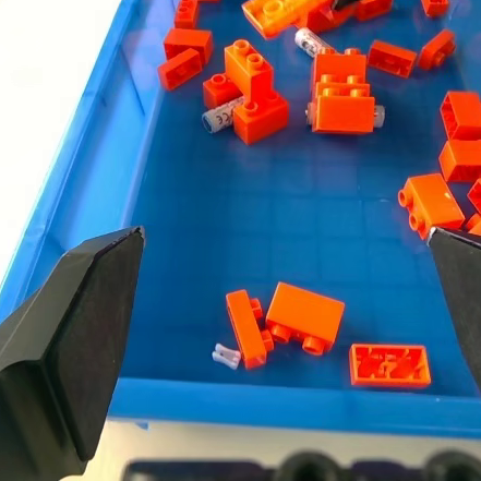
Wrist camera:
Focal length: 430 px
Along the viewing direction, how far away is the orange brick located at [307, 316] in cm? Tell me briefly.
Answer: About 18 cm.
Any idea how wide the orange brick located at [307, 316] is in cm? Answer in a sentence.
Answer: My estimate is 2 cm.
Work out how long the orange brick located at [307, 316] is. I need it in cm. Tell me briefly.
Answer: 3 cm end to end.
